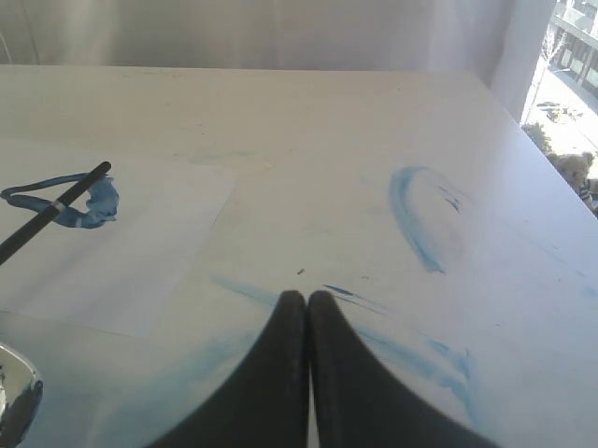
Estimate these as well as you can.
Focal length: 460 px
1. What depth does the camera see point (539,337) at in mm?
312 mm
2. What depth does the camera see point (312,385) at in mm?
99 mm
3. What depth does the camera see point (435,149) at in mm?
521 mm
4. What depth does the camera see point (303,268) at in mm?
361 mm
5. What depth does the camera see point (258,70) at in mm?
715 mm
6. What depth does the camera see point (489,410) at in mm?
270 mm
